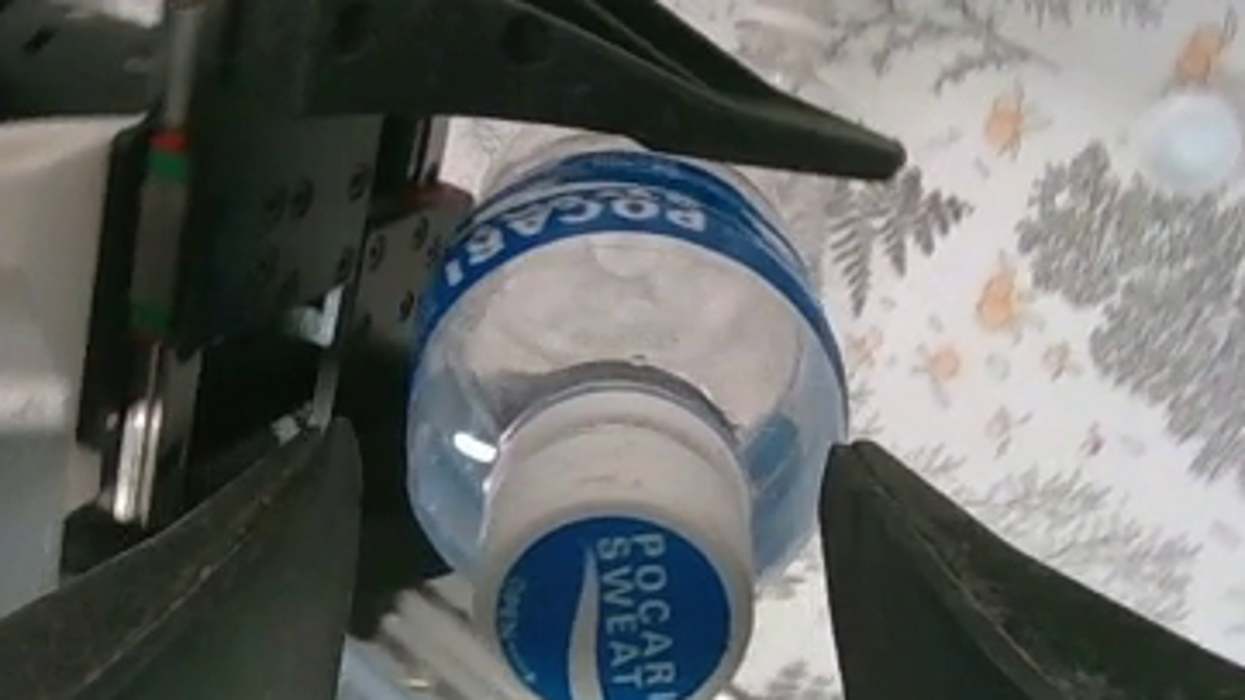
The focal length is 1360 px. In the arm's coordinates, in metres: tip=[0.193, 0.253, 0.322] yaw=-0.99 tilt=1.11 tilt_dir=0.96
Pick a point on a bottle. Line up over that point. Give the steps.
Bottle: pixel (632, 401)
Going straight down, the gripper lands at: (587, 458)
Error right in the picture ≈ 0.002 m
Error up in the picture ≈ 0.006 m
Picture right, in the arm's axes = (cos(yaw), sin(yaw)) = (cos(-0.99), sin(-0.99)) = (0.549, -0.836)
Picture up, in the arm's axes = (-sin(yaw), cos(yaw)) = (0.836, 0.549)
Move = error right · picture right + error up · picture up = 0.002 · (0.549, -0.836) + 0.006 · (0.836, 0.549) = (0.006, 0.002) m
Target = tip + move = (0.193, 0.253) + (0.006, 0.002) = (0.199, 0.255) m
Distance to move = √(0.006² + 0.002²) = 0.006 m
Lined up before moving (within 0.02 m)? 0.006 < 0.02, so yes
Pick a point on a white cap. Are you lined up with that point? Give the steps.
White cap: pixel (615, 584)
Going straight down, the gripper lands at: (587, 458)
Error right in the picture ≈ 0.010 m
Error up in the picture ≈ -0.012 m
Picture right, in the arm's axes = (cos(yaw), sin(yaw)) = (cos(-0.99), sin(-0.99)) = (0.549, -0.836)
Picture up, in the arm's axes = (-sin(yaw), cos(yaw)) = (0.836, 0.549)
Move = error right · picture right + error up · picture up = 0.010 · (0.549, -0.836) + (-0.012) · (0.836, 0.549) = (-0.005, -0.015) m
Target = tip + move = (0.193, 0.253) + (-0.005, -0.015) = (0.188, 0.238) m
Distance to move = √((-0.005)² + (-0.015)²) = 0.016 m
Lined up (within 0.02 m)? 0.016 < 0.02, so yes
